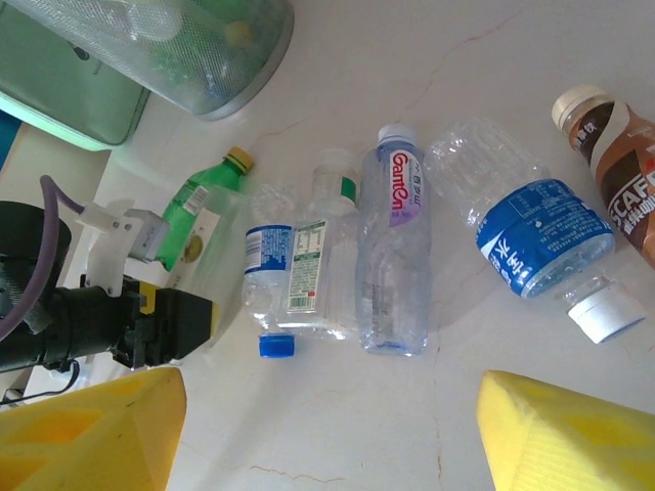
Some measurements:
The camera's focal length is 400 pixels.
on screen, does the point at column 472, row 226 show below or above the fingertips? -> above
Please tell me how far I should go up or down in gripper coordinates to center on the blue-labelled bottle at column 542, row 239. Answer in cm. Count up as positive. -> -2.3
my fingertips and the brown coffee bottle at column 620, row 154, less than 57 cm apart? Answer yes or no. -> yes
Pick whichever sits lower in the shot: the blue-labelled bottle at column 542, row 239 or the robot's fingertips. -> the robot's fingertips
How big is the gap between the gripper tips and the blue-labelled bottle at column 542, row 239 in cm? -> 17.5
